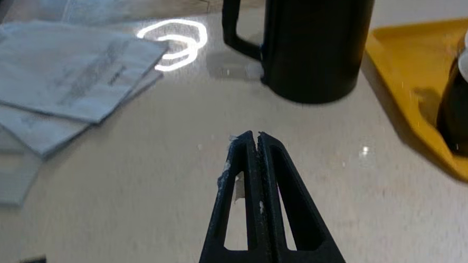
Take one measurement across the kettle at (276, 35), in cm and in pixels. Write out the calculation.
Real span ≈ 17.8 cm
Edges: (223, 35), (366, 35)
Span in pixels = 366 - 223 = 143 px
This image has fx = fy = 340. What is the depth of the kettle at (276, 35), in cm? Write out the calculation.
Distance from the camera = focal length · real span / span in pixels = 340 · 17.8 / 143 = 42.3 cm
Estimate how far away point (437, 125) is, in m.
0.410
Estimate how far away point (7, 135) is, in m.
0.462
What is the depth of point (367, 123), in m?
0.439
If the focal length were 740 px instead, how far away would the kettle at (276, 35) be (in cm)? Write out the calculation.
Distance from the camera = focal length · real span / span in pixels = 740 · 17.8 / 143 = 92.1 cm
